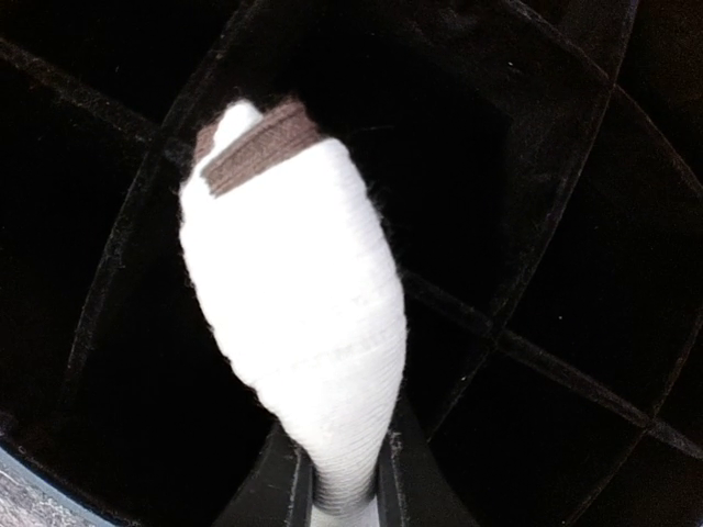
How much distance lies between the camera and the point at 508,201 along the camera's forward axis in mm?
85

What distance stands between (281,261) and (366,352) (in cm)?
1.9

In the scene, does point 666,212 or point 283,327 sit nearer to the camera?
point 283,327

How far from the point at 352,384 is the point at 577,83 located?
0.096 m

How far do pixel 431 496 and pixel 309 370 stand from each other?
2.6 cm

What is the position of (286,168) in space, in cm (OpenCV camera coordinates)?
(-0.8, -1.5, 5.5)

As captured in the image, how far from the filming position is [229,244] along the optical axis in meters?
0.055

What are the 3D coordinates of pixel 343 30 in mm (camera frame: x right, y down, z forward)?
(1, -58, 80)

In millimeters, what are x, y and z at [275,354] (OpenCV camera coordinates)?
(-10, 13, 55)

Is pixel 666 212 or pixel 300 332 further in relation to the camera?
pixel 666 212

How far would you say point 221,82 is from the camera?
0.258 ft

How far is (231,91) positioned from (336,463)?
0.081 metres

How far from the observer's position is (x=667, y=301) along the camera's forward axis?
0.093 metres

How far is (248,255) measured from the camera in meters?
0.055

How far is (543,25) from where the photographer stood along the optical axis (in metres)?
0.077

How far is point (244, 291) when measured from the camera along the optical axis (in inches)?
2.17

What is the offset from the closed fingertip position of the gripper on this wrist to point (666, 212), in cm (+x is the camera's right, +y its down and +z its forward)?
(10.4, -4.7, 0.9)

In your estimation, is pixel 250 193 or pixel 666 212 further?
pixel 666 212

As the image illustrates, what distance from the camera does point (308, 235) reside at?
56mm

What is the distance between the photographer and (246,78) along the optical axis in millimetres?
80

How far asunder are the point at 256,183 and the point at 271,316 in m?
0.020

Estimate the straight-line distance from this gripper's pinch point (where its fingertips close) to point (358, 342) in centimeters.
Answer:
3.1

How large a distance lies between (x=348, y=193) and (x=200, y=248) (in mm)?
25
